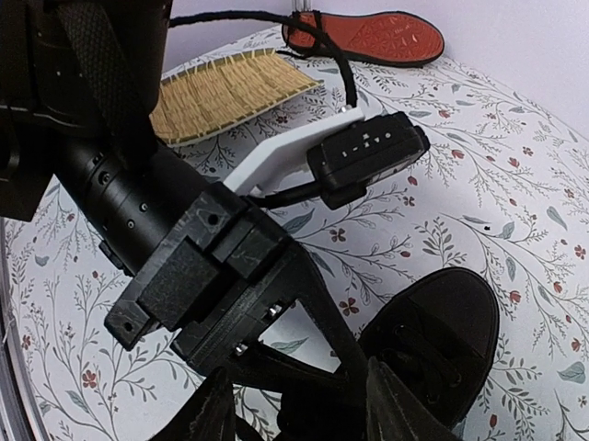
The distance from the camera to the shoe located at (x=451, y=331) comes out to 160 mm.
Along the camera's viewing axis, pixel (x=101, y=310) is 225 mm out.
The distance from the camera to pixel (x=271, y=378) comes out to 116 mm.
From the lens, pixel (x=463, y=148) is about 310 mm away.
